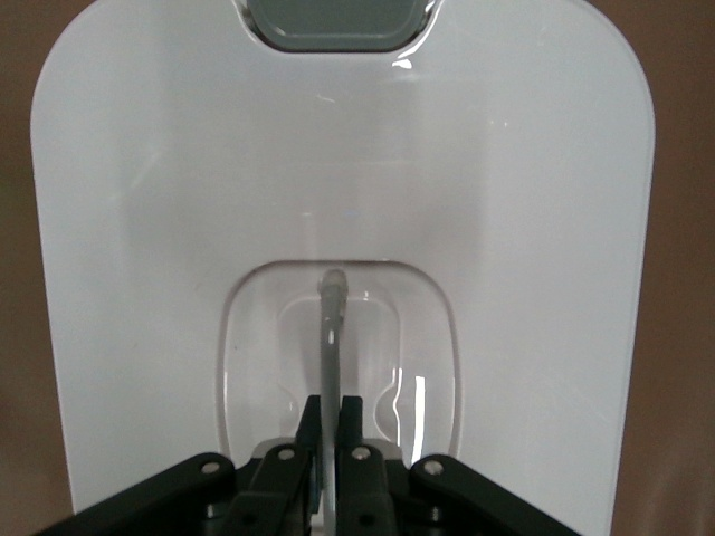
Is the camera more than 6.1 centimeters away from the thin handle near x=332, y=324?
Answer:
yes
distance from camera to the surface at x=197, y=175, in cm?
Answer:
15.8 centimeters
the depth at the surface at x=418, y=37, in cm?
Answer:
14.4 centimeters
